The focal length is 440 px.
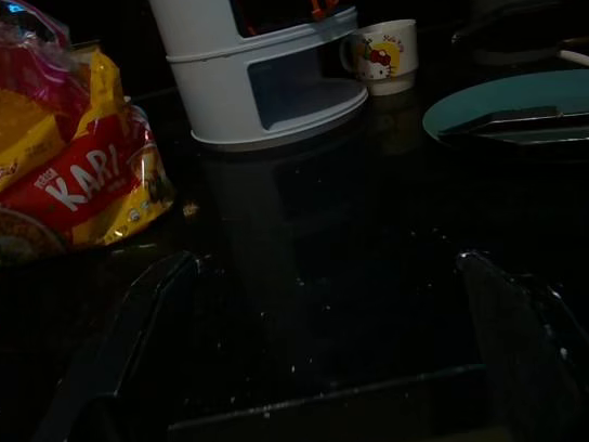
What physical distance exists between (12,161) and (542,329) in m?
0.357

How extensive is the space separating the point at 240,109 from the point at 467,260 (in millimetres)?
414

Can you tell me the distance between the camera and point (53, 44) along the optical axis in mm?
336

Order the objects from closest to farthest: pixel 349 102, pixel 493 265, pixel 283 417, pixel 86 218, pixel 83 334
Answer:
pixel 493 265 < pixel 283 417 < pixel 83 334 < pixel 86 218 < pixel 349 102

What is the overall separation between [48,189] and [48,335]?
11.5 centimetres

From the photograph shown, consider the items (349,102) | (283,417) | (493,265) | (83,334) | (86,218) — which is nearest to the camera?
(493,265)

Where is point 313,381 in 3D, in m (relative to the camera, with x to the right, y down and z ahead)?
(0.009, 0.075, 0.209)

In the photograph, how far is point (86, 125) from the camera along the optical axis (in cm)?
34.4

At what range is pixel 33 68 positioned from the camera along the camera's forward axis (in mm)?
329

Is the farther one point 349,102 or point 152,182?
point 349,102

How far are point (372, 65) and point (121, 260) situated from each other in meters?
0.399

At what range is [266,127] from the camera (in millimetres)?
509

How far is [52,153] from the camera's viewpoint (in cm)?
33.6

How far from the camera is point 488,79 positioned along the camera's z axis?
548 millimetres

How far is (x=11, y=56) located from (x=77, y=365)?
13.43 inches

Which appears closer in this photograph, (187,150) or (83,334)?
(83,334)

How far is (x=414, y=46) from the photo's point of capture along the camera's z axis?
22.25 inches

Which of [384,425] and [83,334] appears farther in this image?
[83,334]

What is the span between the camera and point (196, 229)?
366 mm

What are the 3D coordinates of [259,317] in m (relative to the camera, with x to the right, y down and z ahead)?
(-0.020, 0.055, 0.257)

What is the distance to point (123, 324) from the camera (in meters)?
0.076

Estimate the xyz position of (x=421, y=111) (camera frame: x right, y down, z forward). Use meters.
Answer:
(0.147, -0.128, 0.500)

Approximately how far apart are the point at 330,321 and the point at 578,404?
0.593 feet
